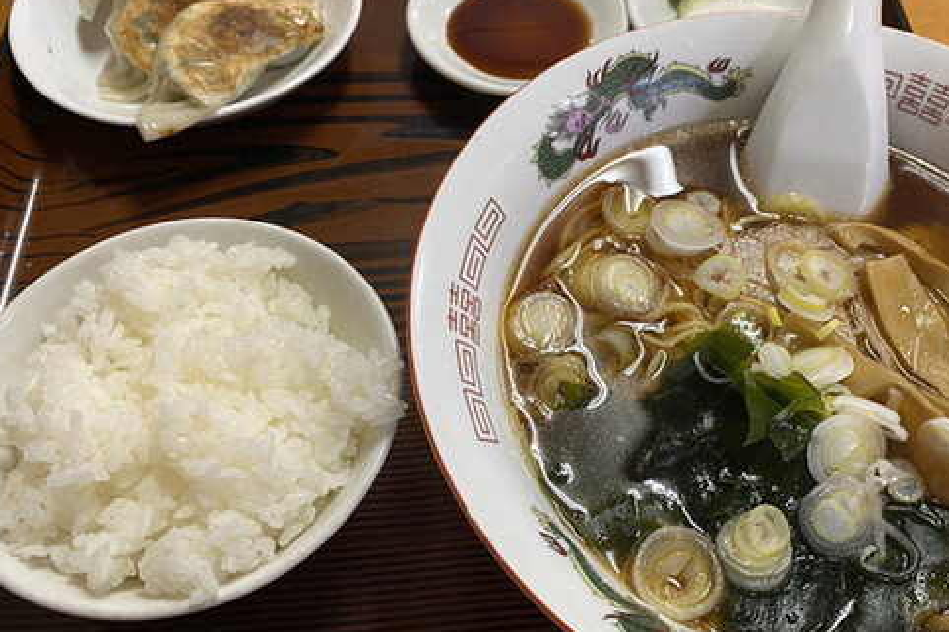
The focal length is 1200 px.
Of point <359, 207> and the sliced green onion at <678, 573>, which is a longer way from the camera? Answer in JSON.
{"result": "point <359, 207>"}
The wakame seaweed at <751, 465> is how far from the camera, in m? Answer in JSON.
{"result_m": 0.314}
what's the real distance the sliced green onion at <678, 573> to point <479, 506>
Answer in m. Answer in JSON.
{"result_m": 0.059}
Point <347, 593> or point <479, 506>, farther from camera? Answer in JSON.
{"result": "point <347, 593>"}
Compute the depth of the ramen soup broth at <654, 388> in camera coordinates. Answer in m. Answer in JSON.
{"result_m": 0.331}
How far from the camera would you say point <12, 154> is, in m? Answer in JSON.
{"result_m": 0.404}
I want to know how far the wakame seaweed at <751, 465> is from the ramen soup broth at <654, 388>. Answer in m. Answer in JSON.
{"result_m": 0.035}
